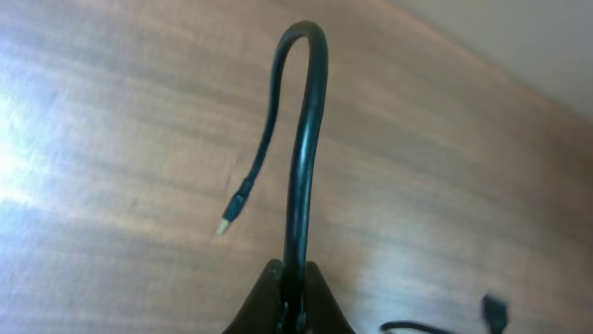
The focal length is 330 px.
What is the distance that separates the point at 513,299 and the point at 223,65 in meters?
0.512

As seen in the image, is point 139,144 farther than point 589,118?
No

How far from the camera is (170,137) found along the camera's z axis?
1.016 feet

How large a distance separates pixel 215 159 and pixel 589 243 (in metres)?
0.672

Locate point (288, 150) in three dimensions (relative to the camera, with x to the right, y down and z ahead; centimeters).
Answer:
(-0.9, -1.8, 35.9)

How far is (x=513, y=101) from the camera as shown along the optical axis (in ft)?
1.804

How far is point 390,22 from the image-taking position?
0.457 metres

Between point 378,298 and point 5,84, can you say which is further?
point 378,298

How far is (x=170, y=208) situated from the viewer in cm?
30.0

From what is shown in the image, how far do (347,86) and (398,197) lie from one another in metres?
0.154

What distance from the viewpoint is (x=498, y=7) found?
0.440 metres

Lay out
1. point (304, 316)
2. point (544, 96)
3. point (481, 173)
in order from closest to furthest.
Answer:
point (304, 316)
point (481, 173)
point (544, 96)

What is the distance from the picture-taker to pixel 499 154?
512 millimetres

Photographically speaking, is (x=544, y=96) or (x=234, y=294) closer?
(x=234, y=294)

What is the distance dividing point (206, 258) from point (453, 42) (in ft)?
1.570

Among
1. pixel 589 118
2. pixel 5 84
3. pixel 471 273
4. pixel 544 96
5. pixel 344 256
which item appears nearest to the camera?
pixel 5 84

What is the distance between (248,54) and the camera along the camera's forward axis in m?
0.357

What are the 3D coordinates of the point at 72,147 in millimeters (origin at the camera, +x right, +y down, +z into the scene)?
(-191, -16, 275)

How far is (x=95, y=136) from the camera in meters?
0.283

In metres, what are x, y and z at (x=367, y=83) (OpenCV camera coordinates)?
(0.093, -0.108, 0.422)

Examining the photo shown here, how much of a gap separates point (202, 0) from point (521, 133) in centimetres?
53.5

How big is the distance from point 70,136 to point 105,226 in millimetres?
82

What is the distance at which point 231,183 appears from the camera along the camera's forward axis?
0.328 metres
